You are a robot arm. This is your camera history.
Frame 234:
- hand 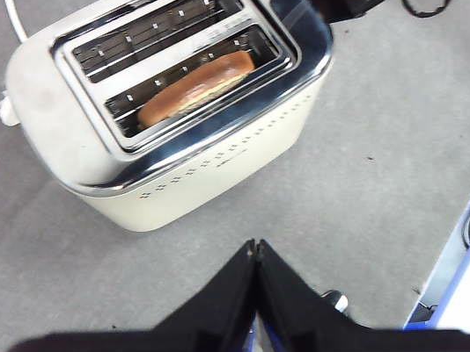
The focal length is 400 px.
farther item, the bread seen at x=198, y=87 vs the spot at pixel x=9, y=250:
the spot at pixel x=9, y=250
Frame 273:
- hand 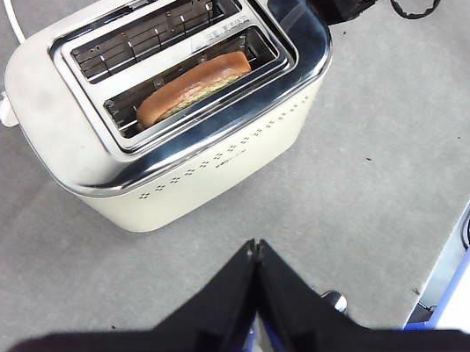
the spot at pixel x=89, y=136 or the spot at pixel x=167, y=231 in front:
the spot at pixel x=89, y=136
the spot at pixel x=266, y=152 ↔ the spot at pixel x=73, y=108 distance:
19.3 cm
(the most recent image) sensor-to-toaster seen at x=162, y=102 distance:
29.0 cm
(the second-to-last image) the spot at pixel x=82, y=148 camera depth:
29.2 cm
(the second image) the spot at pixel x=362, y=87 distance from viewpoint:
52.3 cm
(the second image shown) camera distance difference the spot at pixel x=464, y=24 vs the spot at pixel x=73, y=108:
25.9 cm
